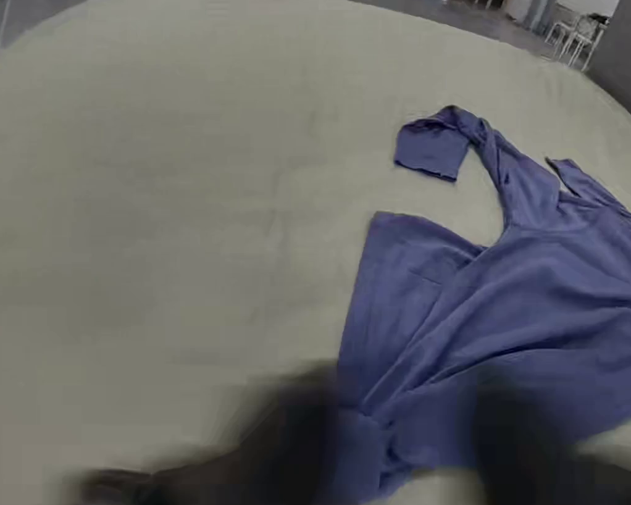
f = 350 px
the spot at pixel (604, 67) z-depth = 947 mm
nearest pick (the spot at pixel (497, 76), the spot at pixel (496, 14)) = the spot at pixel (497, 76)
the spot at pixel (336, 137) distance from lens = 442 mm
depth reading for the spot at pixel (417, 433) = 221 mm
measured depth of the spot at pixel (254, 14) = 776 mm
